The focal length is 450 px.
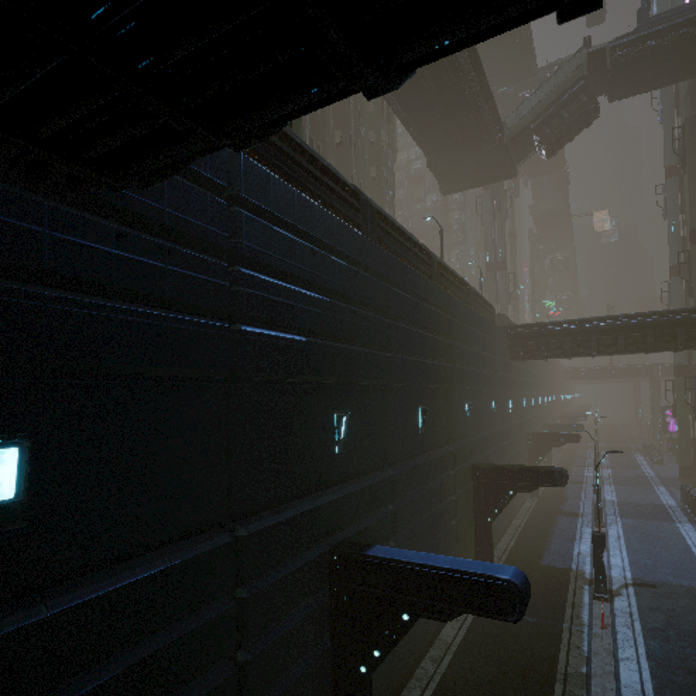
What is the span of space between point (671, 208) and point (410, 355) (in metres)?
42.2

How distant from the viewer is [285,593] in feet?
24.2

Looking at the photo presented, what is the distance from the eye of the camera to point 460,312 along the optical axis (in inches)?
759

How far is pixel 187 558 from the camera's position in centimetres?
564

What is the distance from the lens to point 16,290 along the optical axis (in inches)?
166

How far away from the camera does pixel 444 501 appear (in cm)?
1569

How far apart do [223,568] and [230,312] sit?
382 cm

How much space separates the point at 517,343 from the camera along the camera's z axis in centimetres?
2870

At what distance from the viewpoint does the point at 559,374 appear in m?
71.6

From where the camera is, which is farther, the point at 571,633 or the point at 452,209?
the point at 452,209

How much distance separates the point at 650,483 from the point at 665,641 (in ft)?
97.7

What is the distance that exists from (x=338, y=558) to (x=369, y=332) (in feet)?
17.2

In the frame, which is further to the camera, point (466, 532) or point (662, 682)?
point (466, 532)

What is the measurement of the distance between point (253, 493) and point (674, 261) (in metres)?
48.3

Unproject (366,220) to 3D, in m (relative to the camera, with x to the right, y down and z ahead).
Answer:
(0.46, -3.38, 12.56)

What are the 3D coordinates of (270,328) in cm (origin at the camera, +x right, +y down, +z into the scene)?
(-139, -33, 802)

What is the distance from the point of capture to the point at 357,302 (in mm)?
10877

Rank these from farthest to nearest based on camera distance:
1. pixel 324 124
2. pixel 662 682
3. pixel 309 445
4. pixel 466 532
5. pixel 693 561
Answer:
pixel 324 124 > pixel 693 561 > pixel 466 532 > pixel 662 682 > pixel 309 445

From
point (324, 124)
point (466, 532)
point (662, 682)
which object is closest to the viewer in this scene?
point (662, 682)

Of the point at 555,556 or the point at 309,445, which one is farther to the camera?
the point at 555,556

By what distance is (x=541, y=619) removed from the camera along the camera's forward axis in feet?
50.7

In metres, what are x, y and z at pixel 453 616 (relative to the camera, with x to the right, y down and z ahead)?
(1.85, 4.70, 7.62)

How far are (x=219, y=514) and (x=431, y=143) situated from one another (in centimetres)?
3362
